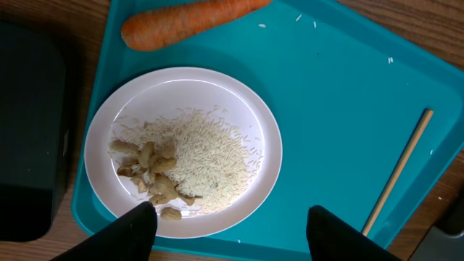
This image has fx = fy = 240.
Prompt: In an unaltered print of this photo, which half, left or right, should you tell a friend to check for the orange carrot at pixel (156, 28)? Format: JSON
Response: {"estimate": "left"}

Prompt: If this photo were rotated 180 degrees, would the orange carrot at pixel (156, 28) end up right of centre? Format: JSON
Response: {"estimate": "yes"}

